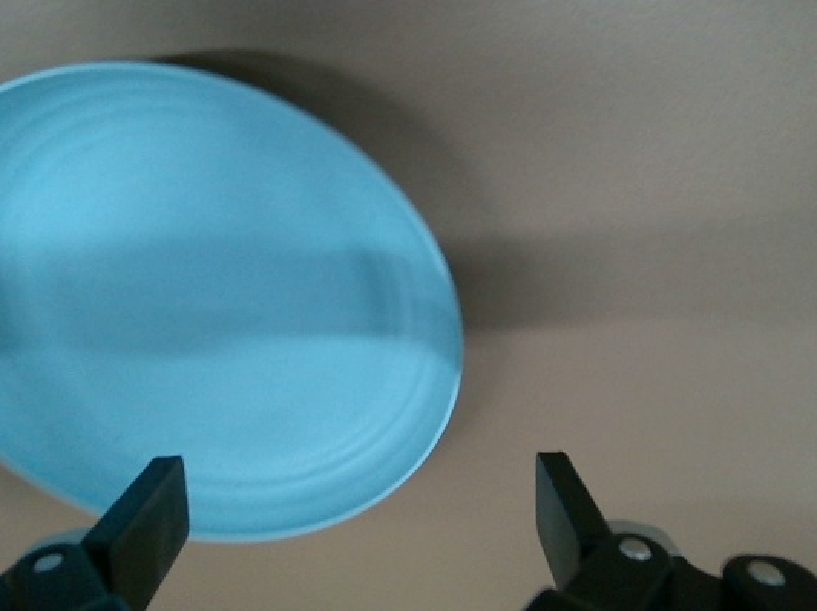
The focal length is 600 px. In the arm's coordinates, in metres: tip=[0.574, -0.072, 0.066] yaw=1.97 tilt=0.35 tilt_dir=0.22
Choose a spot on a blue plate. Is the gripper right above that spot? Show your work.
Blue plate: at (161, 265)
Where the gripper would land: (384, 318)
Error right in the image: about -0.083 m
Error up in the image: about 0.021 m
Image right, in the arm's axes = (cos(yaw), sin(yaw)) = (cos(1.97), sin(1.97)) = (-0.389, 0.921)
Image up, in the arm's axes = (-sin(yaw), cos(yaw)) = (-0.921, -0.389)
Move = error right * image right + error up * image up = -0.083 * (-0.389, 0.921) + 0.021 * (-0.921, -0.389) = (0.013, -0.085) m
New position = tip + move = (0.574, -0.072) + (0.013, -0.085) = (0.587, -0.157) m
Distance to move = sqrt(0.013^2 + (-0.085)^2) = 0.086 m
Lined up (within 0.02 m)? 0.086 >= 0.02, so no
